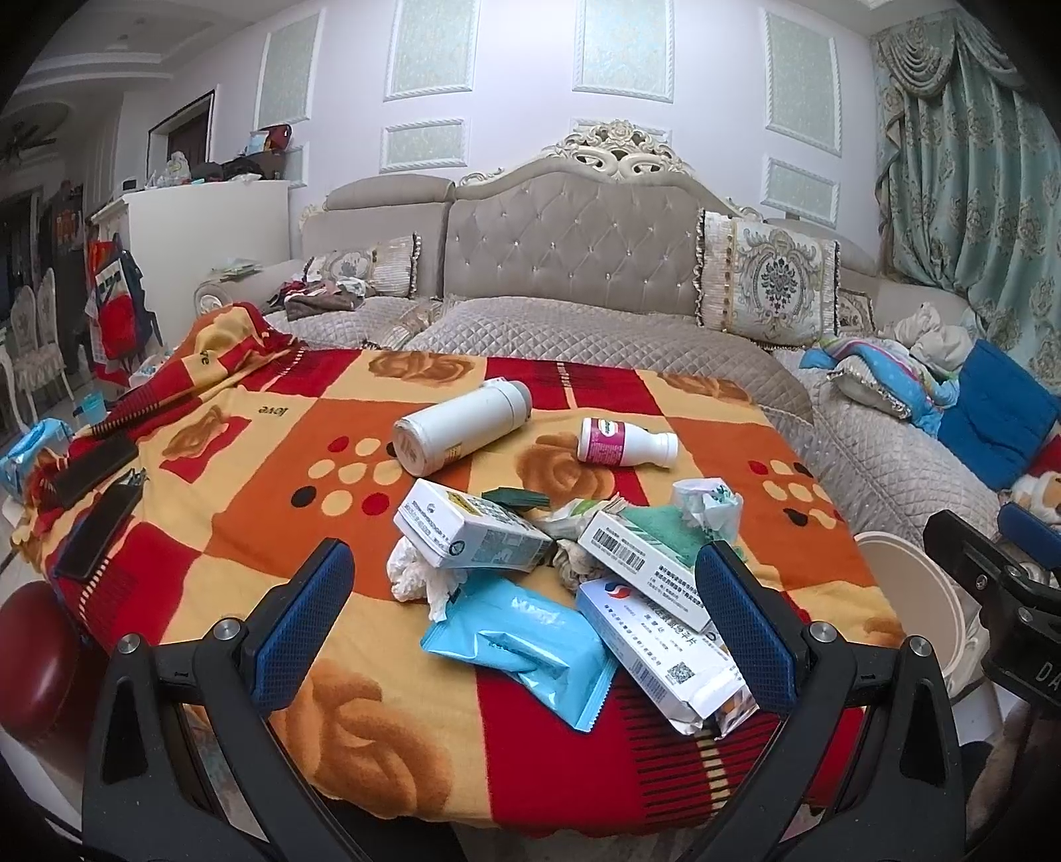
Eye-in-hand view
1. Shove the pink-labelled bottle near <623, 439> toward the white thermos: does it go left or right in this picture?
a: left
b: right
a: left
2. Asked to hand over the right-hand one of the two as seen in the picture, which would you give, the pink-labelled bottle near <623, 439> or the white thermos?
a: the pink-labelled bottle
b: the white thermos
a: the pink-labelled bottle
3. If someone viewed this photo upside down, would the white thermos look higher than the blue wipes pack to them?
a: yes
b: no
b: no
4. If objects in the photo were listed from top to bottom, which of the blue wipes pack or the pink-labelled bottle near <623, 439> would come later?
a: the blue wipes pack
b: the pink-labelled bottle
a: the blue wipes pack
